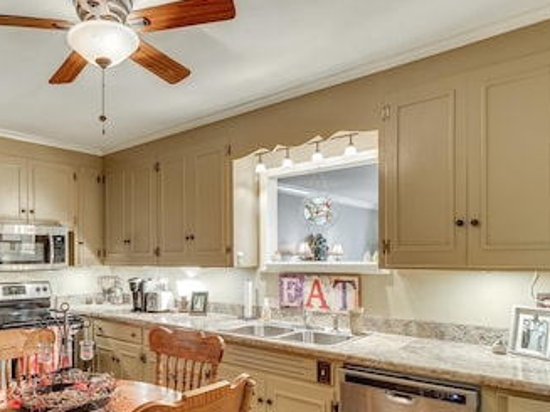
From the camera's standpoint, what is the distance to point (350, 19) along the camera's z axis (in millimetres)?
2444

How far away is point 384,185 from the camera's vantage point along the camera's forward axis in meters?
2.90

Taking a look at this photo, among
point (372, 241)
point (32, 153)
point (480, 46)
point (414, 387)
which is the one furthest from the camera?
point (32, 153)

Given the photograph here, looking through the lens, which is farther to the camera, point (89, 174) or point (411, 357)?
point (89, 174)

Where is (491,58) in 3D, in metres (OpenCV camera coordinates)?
(1.00, -0.70, 2.65)

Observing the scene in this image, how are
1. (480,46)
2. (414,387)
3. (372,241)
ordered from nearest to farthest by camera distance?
(414,387), (480,46), (372,241)

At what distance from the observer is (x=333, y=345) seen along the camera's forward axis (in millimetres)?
2644

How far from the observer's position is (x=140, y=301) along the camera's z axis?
13.1ft

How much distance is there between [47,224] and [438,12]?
132 inches

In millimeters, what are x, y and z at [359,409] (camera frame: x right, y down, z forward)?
(411, 1048, 2401)

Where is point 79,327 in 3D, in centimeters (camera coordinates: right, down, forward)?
(-171, 106, 369)

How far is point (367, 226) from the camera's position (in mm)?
3326

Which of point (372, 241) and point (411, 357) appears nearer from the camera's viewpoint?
point (411, 357)

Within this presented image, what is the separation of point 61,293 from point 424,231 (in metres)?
3.34

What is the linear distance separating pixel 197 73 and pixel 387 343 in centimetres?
195

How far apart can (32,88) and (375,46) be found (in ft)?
6.84

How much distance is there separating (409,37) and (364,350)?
64.2 inches

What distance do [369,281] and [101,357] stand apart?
2.31 meters

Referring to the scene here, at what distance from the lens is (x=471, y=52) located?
2.70 metres

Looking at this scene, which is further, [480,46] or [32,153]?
[32,153]

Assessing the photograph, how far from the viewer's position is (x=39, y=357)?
1.99 meters

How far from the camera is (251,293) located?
12.1 ft

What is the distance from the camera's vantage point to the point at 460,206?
2646 mm
